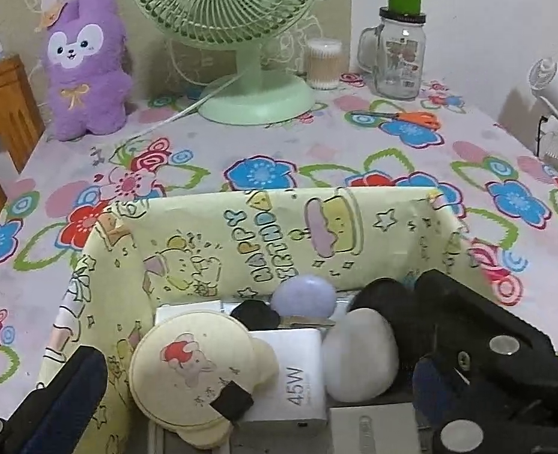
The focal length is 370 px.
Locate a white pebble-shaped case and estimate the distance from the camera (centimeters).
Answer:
(359, 359), 18.5 centimeters

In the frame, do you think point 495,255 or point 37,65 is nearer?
point 495,255

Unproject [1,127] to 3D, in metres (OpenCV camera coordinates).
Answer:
(-0.457, -0.174, 0.470)

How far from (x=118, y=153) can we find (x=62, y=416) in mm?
417

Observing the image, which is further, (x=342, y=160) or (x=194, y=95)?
(x=194, y=95)

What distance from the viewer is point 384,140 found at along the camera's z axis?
43.4 cm

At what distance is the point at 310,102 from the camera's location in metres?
0.51

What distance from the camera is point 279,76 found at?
545 mm

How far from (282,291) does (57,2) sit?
555 millimetres

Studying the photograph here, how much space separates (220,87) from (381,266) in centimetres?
36.8

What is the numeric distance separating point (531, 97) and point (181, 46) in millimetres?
846

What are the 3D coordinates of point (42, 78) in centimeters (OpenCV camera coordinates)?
(-38.7, -25.3, 48.5)

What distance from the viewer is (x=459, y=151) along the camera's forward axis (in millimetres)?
419

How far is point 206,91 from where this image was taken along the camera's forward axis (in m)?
0.52

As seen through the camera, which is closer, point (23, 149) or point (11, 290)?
point (11, 290)

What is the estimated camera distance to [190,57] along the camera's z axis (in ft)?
1.80

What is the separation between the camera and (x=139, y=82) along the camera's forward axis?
54.9 cm

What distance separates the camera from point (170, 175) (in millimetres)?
386
